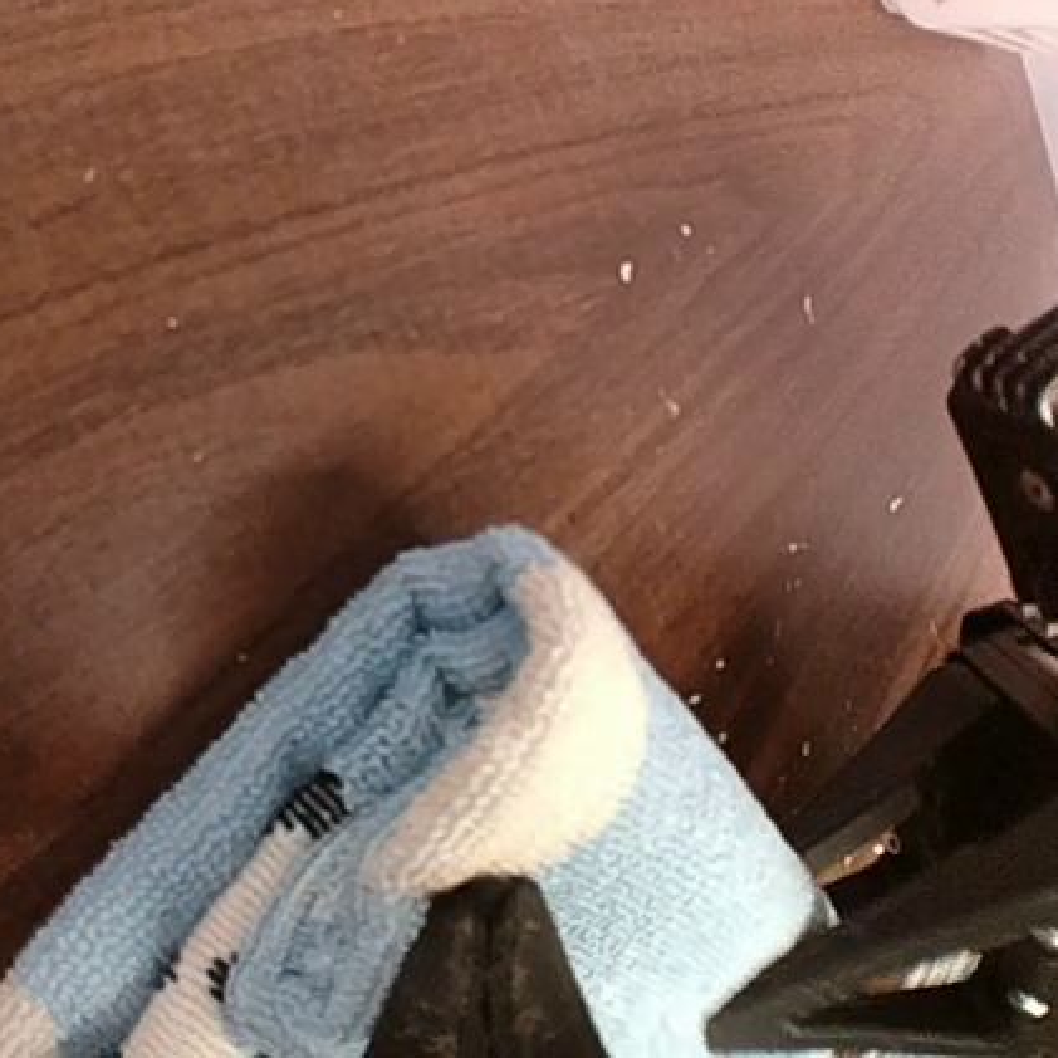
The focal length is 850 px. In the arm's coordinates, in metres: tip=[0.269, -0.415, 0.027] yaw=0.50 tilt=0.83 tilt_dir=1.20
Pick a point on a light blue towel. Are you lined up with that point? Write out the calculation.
Light blue towel: pixel (312, 818)
Where the gripper would land if it went straight down: (390, 868)
Gap right in the picture: about -0.017 m
Gap up in the picture: about 0.014 m
Picture right, in the arm's axes = (cos(yaw), sin(yaw)) = (cos(0.50), sin(0.50)) = (0.878, 0.479)
Picture up, in the arm's axes = (-sin(yaw), cos(yaw)) = (-0.479, 0.878)
Move = gap right * picture right + gap up * picture up = -0.017 * (0.878, 0.479) + 0.014 * (-0.479, 0.878) = (-0.022, 0.004) m
Goal = tip + move = (0.269, -0.415) + (-0.022, 0.004) = (0.247, -0.411) m
Length of the move = sqrt((-0.022)^2 + 0.004^2) = 0.022 m
Lined up (within 0.02 m)? 0.022 >= 0.02, so no
